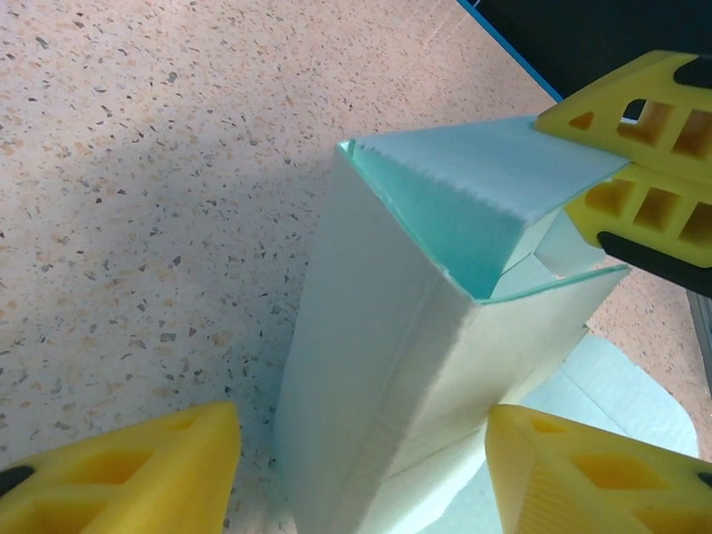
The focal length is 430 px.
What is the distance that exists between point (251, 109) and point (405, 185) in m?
0.153

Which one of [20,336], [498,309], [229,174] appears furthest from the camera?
[229,174]

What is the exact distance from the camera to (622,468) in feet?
0.227

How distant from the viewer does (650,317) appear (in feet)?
1.141

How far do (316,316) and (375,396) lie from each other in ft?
0.091

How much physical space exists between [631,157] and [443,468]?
9.3cm

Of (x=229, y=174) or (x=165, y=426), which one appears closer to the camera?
(x=165, y=426)

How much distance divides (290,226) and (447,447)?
0.116 meters

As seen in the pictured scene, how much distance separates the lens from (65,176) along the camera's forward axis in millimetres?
143

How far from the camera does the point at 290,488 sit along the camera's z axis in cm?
12.7

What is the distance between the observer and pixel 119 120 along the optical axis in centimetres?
16.5

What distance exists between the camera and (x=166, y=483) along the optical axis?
6.2 centimetres

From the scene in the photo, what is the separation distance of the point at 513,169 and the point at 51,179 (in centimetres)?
14.2

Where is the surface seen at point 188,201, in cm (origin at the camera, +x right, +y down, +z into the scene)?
(-6.4, -2.5, 16.5)

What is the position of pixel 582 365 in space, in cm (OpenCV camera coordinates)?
(13.1, 5.7, 24.9)

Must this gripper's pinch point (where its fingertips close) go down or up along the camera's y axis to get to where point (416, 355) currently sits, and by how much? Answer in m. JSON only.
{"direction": "up", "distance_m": 0.020}

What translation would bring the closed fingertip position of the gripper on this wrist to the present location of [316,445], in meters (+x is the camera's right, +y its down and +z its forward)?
(-0.011, 0.011, 0.015)

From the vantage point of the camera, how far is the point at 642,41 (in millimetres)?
483

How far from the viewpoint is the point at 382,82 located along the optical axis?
291 millimetres

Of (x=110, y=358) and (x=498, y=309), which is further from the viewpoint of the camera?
(x=110, y=358)

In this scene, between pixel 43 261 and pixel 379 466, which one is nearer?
pixel 379 466

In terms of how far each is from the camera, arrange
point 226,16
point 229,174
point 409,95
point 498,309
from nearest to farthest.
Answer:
point 498,309 → point 229,174 → point 226,16 → point 409,95

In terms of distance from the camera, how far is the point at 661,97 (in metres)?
0.102

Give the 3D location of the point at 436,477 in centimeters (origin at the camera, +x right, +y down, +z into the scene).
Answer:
(2.1, 5.5, 11.3)

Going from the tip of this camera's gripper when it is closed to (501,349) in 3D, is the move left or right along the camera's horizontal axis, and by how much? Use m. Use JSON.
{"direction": "right", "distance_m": 0.025}

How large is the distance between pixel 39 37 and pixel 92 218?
8.2cm

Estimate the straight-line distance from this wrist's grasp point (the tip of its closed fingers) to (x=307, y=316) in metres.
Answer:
0.029
